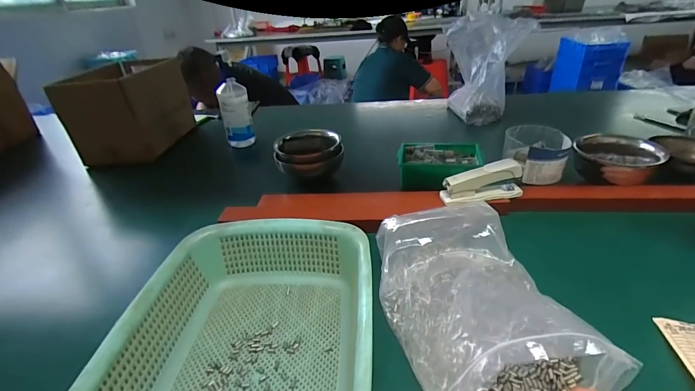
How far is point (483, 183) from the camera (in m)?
0.521
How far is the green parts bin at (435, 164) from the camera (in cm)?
66.2
